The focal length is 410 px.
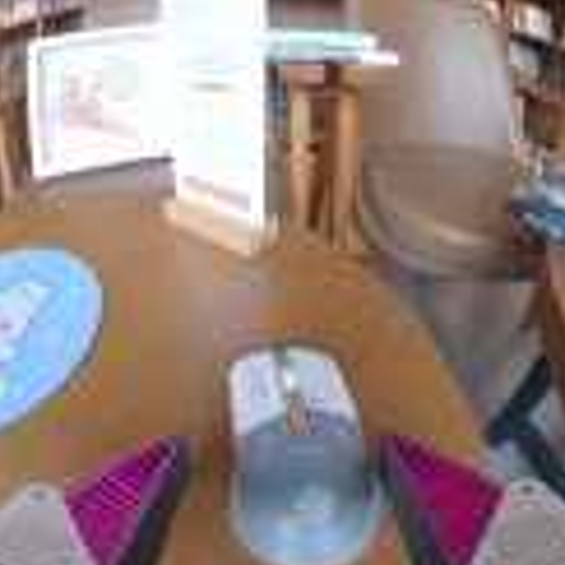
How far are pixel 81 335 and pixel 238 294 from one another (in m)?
0.12

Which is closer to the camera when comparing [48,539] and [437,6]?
[48,539]

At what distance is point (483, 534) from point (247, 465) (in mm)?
110

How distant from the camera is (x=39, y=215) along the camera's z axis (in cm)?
38.4

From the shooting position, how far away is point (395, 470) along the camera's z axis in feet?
0.41

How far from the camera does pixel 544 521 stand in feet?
0.24

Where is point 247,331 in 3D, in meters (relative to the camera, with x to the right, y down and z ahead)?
(-0.023, 0.032, 0.270)

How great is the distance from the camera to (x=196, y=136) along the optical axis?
319 millimetres

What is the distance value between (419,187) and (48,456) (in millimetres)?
668

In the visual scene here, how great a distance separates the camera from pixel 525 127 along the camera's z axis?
2.40m

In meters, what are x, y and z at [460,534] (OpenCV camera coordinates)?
(0.044, 0.063, 0.079)

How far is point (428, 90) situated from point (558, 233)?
62.7 centimetres

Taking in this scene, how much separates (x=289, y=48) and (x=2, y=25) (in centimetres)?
182.1

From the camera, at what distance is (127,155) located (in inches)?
27.84

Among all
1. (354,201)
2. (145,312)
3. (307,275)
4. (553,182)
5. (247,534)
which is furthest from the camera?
(354,201)

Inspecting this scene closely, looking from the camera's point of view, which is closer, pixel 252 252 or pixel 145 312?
pixel 145 312

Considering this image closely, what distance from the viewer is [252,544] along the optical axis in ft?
0.51

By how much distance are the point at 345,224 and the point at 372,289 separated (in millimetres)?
425

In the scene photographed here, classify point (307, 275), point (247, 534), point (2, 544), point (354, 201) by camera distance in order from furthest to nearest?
1. point (354, 201)
2. point (307, 275)
3. point (247, 534)
4. point (2, 544)

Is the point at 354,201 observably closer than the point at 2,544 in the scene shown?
No

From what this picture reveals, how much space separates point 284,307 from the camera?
0.29 metres

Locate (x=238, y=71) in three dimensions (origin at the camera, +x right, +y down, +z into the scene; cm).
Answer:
(-3.2, -15.0, 26.0)

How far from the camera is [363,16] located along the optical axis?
771 mm
